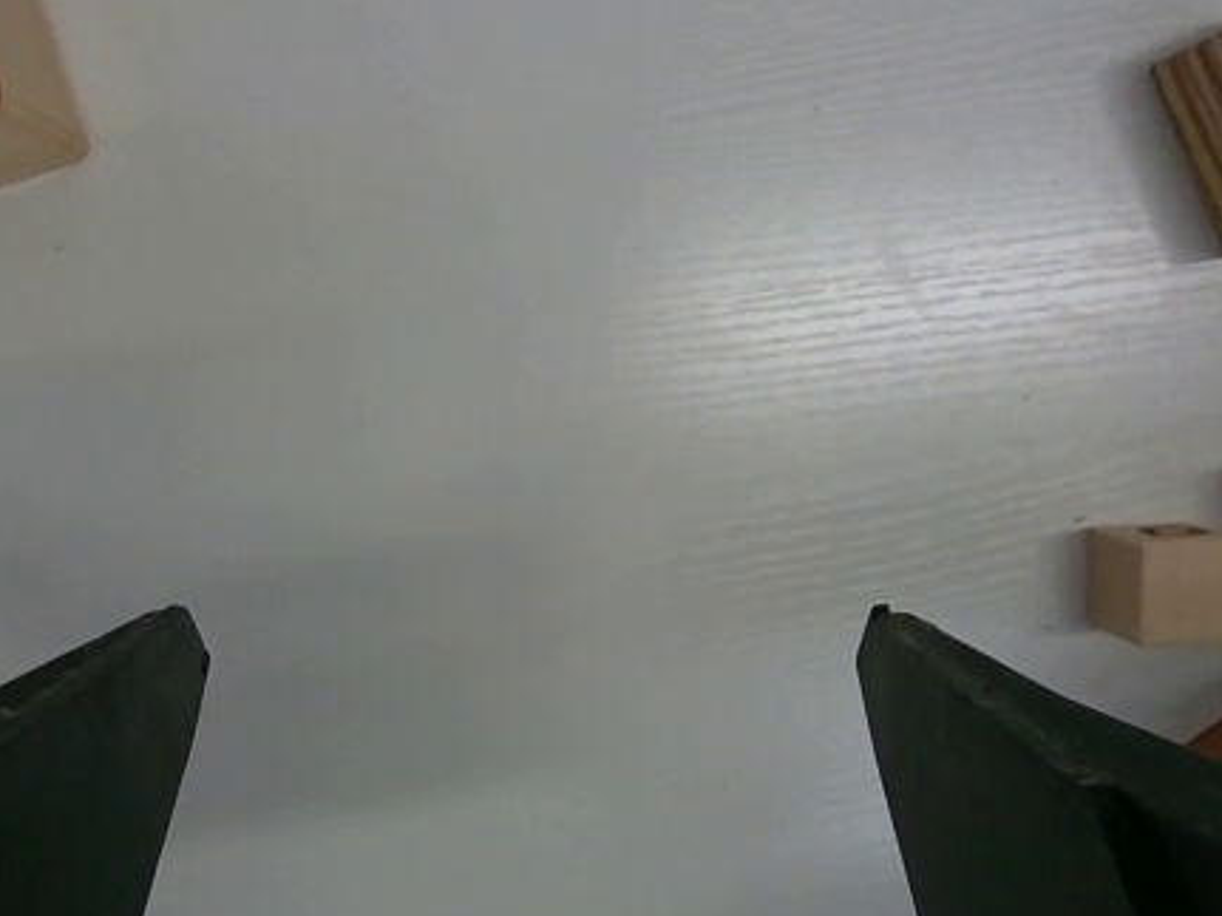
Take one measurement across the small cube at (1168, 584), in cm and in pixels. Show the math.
True size ≈ 3.2 cm
Opposite edges: (1168, 526), (1168, 645)
Size in the image = 645 − 526 = 119 px
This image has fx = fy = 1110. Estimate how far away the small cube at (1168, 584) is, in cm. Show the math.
Depth = focal length × true size / size in the image = 1110 × 3.2 / 119 = 29.8 cm
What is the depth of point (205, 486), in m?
0.312
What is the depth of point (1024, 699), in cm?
10.6
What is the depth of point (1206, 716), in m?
0.333
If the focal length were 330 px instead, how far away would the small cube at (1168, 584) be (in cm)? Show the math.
Depth = focal length × true size / size in the image = 330 × 3.2 / 119 = 8.9 cm
